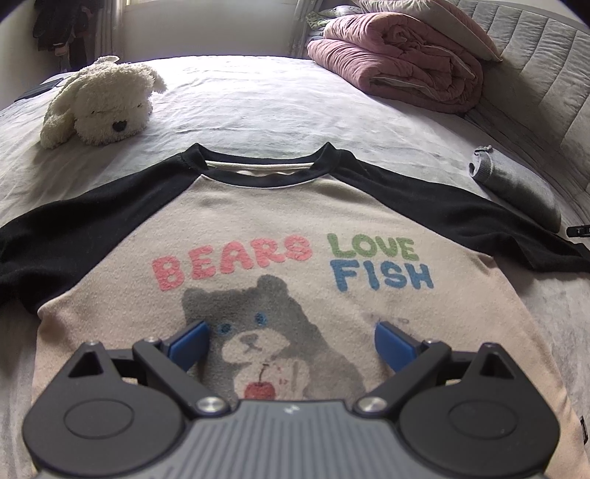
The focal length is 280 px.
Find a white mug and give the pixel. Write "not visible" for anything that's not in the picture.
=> not visible
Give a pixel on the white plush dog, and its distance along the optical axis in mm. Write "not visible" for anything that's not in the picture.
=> <100, 103>, 252 mm
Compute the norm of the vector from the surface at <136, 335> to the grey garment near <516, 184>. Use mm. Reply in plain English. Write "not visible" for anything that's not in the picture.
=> Around 513 mm, point to point.
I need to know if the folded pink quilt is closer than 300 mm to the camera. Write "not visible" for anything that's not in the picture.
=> No
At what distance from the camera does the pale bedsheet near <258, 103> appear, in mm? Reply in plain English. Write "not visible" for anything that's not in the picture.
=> It's about 444 mm away.
